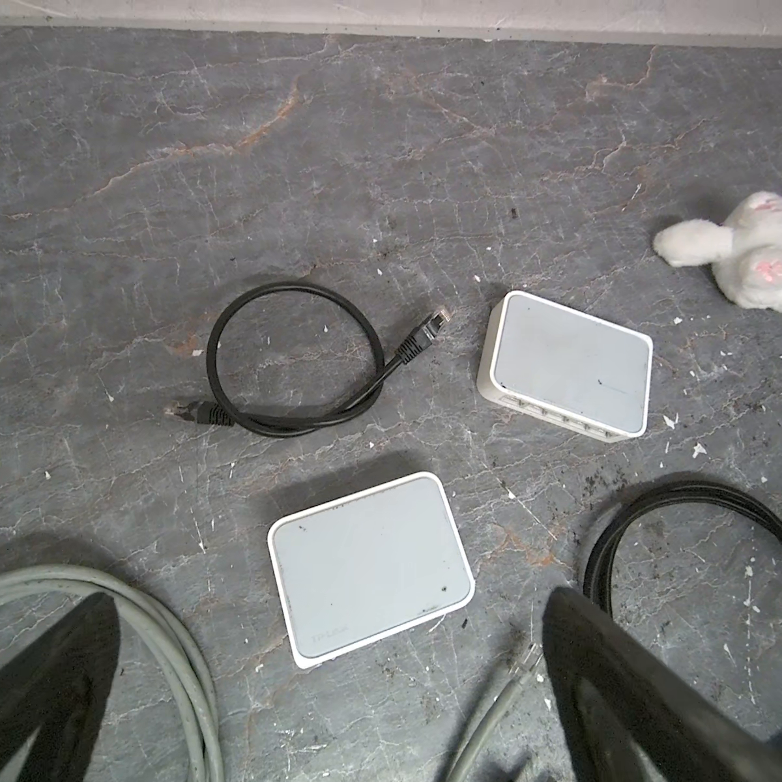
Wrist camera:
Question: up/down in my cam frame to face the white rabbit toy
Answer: up

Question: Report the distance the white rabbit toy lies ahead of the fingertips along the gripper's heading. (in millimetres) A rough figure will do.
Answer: 242

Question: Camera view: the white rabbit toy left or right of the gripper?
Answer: right

